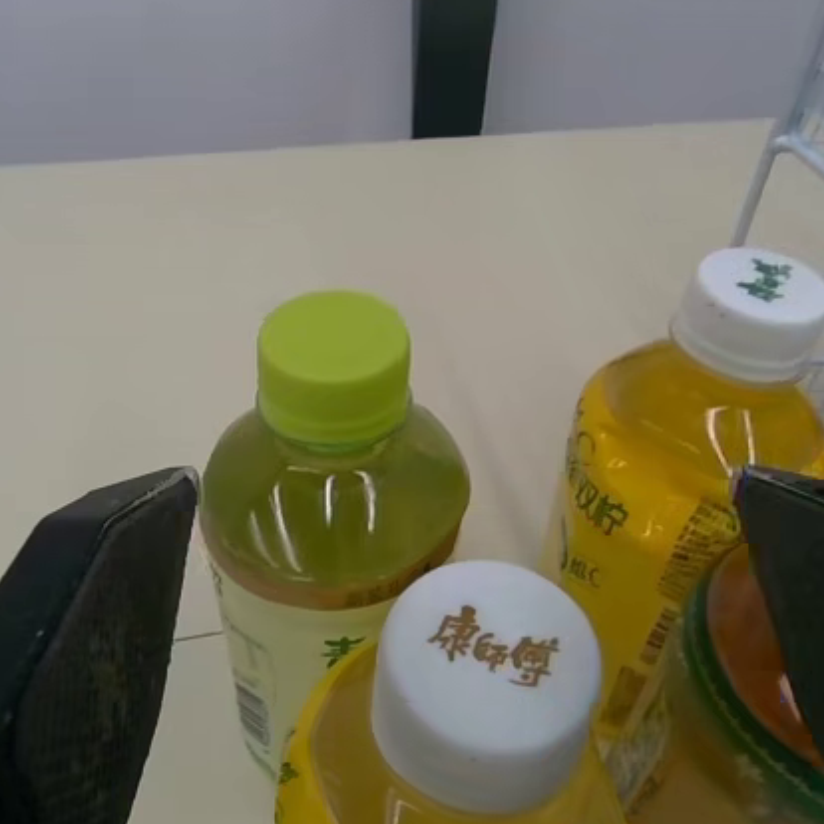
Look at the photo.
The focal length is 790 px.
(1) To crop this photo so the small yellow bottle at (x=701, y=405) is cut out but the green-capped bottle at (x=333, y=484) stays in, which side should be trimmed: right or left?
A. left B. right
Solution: B.
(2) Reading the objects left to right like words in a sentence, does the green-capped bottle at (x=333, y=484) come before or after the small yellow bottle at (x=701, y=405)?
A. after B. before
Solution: B.
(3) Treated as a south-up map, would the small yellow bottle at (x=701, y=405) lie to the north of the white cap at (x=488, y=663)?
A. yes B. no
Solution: B.
